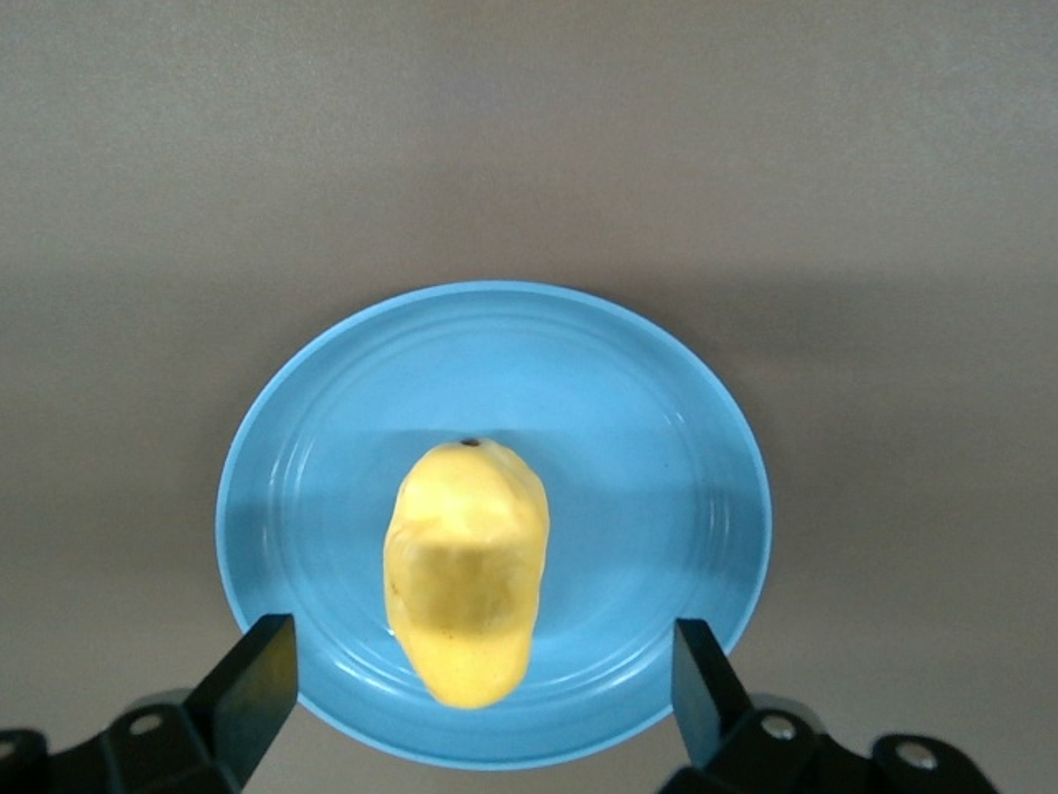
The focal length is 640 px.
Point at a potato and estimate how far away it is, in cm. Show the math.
Pixel: (467, 568)
Edge pixels: (441, 702), (482, 441)
Apparent size = sqrt((482 - 441)^2 + (702 - 441)^2) = 264 px
True size ≈ 8.6 cm
Distance = focal length * true size / apparent size = 640 * 8.6 / 264 = 20.8 cm
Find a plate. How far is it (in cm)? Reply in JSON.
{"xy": [662, 429], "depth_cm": 23.4}
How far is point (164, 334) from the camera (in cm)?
22.5
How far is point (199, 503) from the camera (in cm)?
24.5
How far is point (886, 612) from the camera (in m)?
0.27
